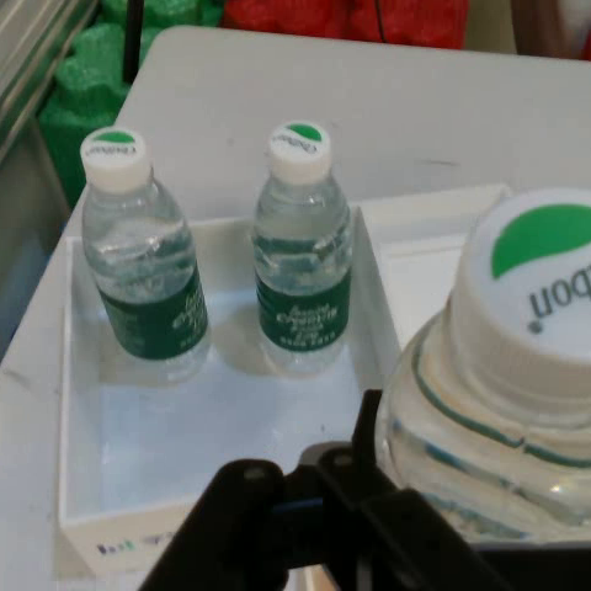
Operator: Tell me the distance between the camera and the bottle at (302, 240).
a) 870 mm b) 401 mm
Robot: b
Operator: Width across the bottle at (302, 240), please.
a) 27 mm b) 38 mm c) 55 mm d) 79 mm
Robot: c
